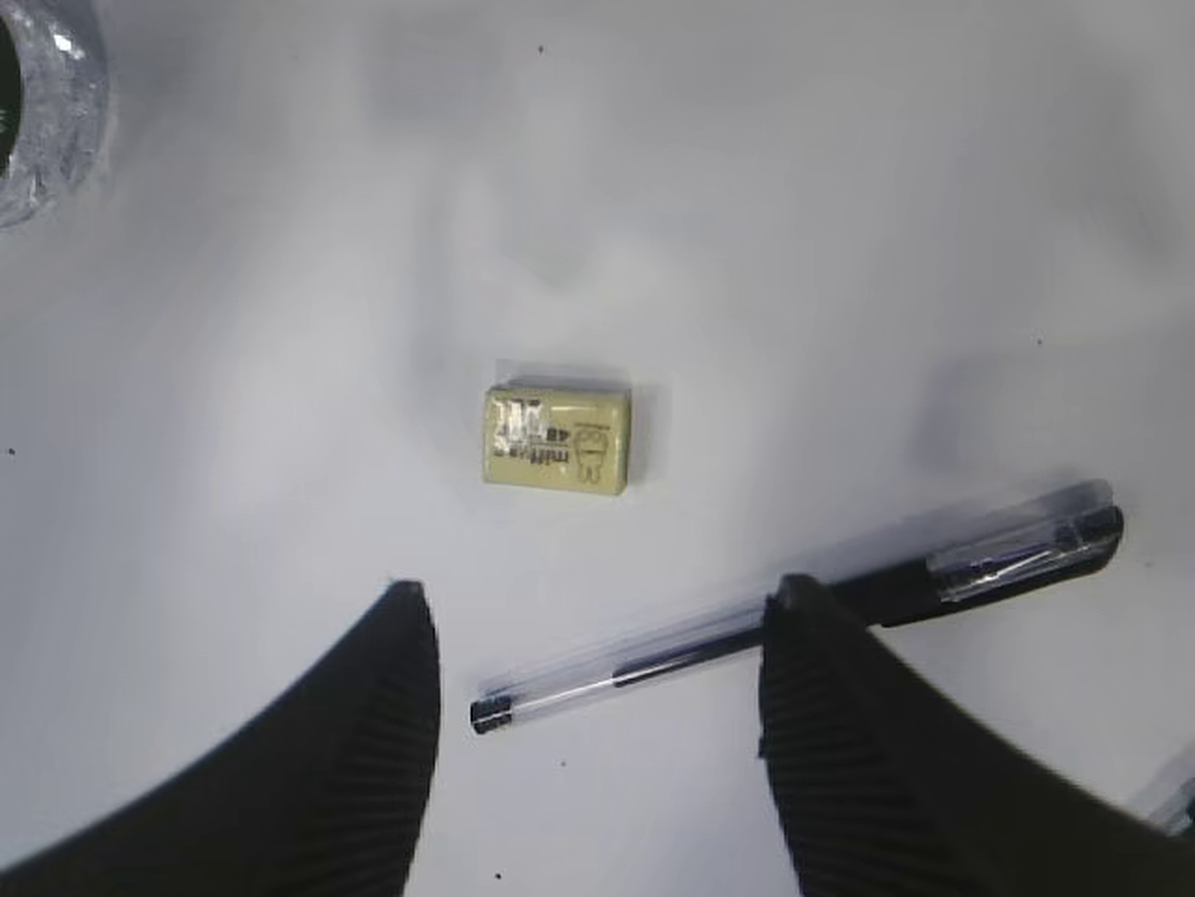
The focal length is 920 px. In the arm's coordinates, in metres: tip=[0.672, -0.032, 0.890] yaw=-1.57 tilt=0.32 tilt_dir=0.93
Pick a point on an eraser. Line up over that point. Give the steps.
Eraser: at (561, 434)
Where the gripper would land: (694, 425)
Gap right in the image ≈ -0.028 m
Gap up in the image ≈ -0.001 m
Image right, in the arm's axes = (cos(yaw), sin(yaw)) = (cos(-1.57), sin(-1.57)) = (0.001, -1.000)
Image up, in the arm's axes = (-sin(yaw), cos(yaw)) = (1.000, 0.001)
Move = gap right * image right + gap up * image up = -0.028 * (0.001, -1.000) + (-0.001) * (1.000, 0.001) = (-0.001, 0.028) m
New position = tip + move = (0.672, -0.032) + (-0.001, 0.028) = (0.671, -0.004) m
Length of the move = sqrt((-0.001)^2 + 0.028^2) = 0.028 m
Lined up before moving (within 0.02 m)? 0.028 >= 0.02, so no
